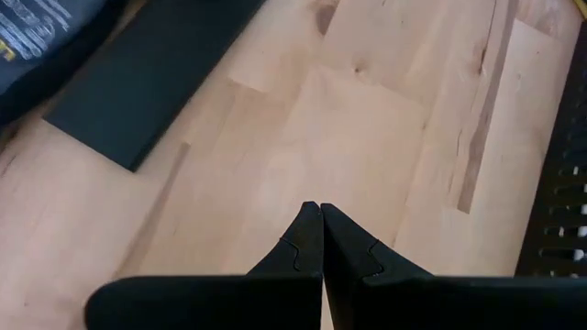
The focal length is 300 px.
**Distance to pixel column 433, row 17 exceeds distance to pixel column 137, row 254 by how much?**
7 cm.

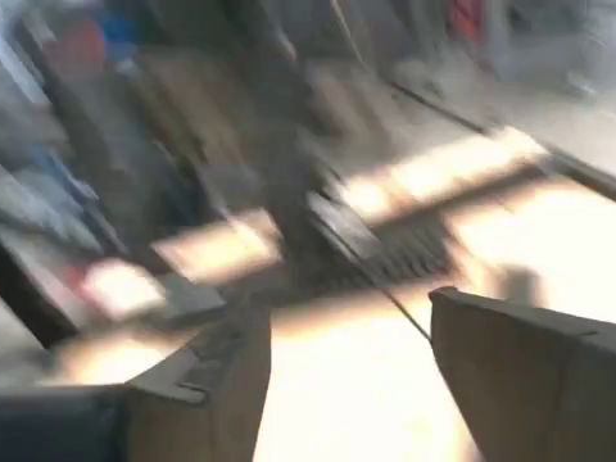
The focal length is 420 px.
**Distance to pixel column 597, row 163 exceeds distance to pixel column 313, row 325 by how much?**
170 cm.

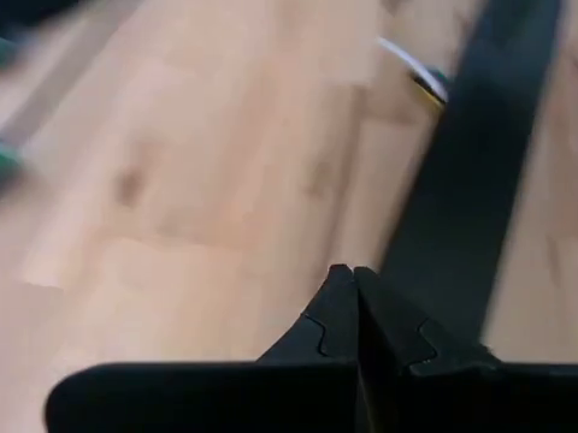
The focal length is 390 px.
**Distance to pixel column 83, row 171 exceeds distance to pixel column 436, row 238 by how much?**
7 cm.

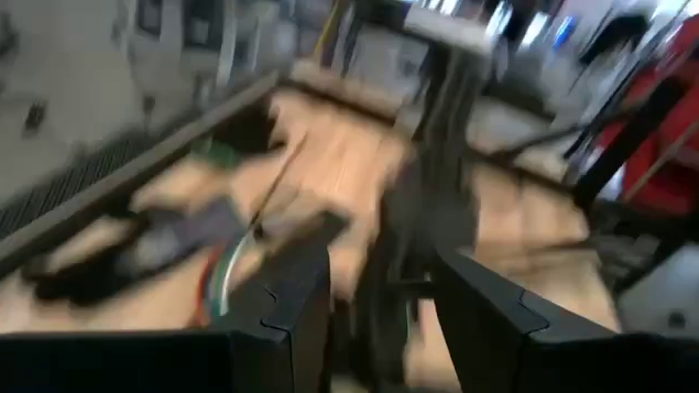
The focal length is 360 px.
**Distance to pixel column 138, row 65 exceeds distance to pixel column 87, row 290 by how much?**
193 cm.

